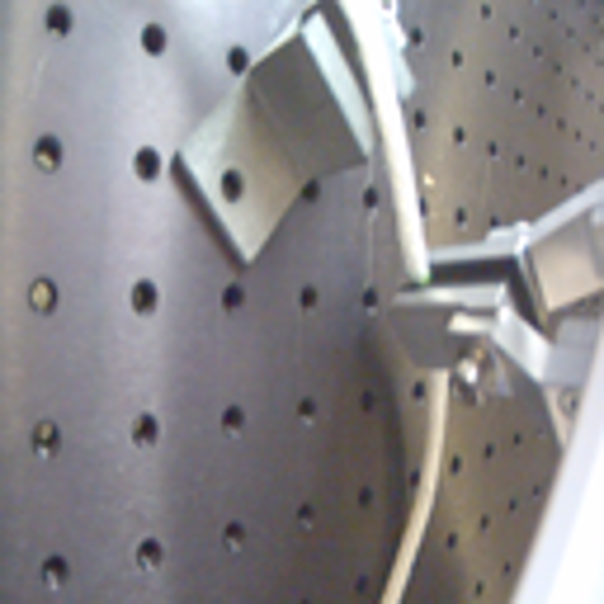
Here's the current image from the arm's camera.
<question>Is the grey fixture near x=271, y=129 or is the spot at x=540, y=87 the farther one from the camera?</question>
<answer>The spot at x=540, y=87</answer>
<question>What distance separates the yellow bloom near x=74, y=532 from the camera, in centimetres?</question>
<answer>I don't see any yellow bloom in this image.</answer>
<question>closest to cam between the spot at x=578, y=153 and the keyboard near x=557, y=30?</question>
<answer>The camera can't see the keyboard from here.</answer>
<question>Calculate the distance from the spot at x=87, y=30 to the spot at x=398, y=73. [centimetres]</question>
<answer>8.6 centimeters</answer>
